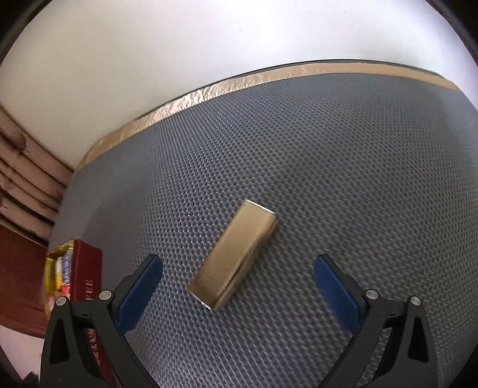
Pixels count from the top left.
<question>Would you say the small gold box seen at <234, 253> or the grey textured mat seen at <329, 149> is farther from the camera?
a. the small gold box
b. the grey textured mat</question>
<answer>b. the grey textured mat</answer>
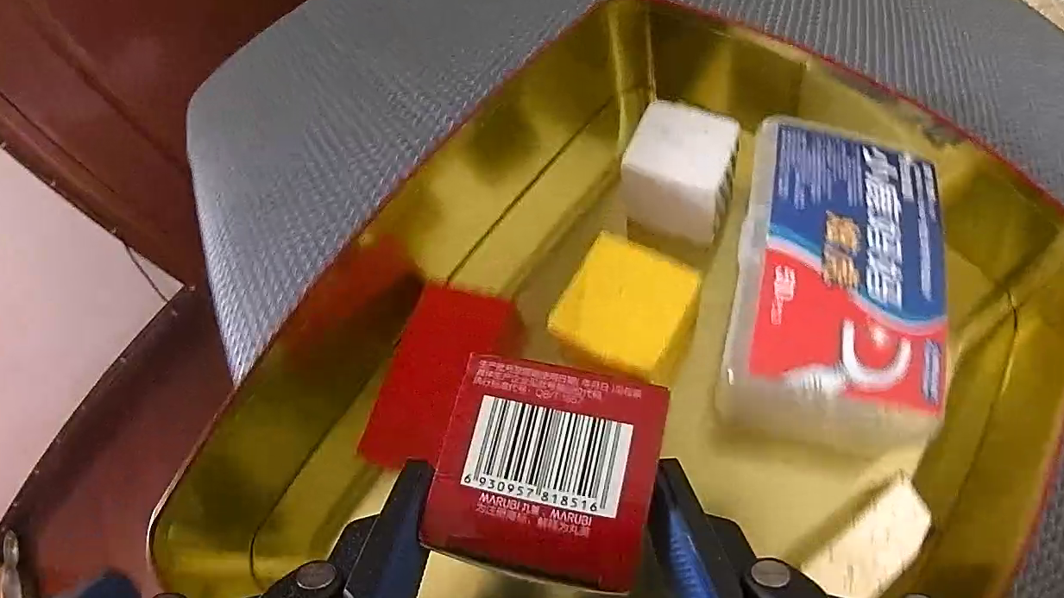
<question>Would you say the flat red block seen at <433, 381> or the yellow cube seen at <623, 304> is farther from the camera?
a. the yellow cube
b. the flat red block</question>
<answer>b. the flat red block</answer>
